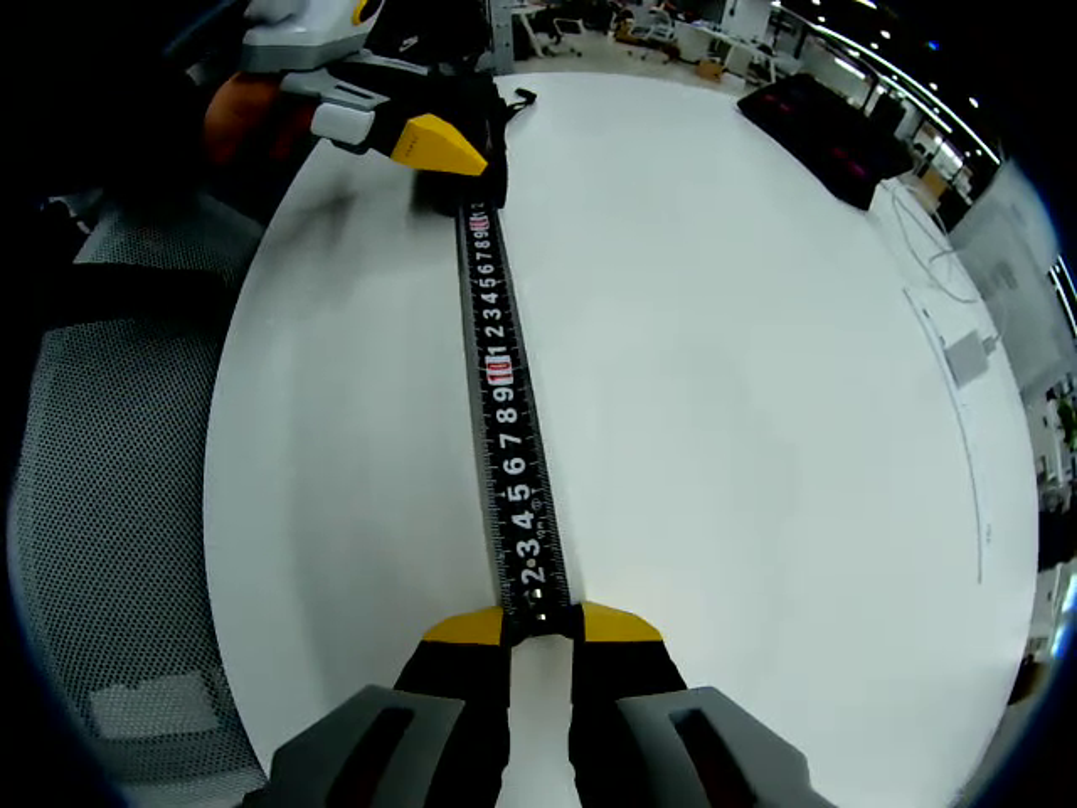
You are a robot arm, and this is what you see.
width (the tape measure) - 0.022 meters.
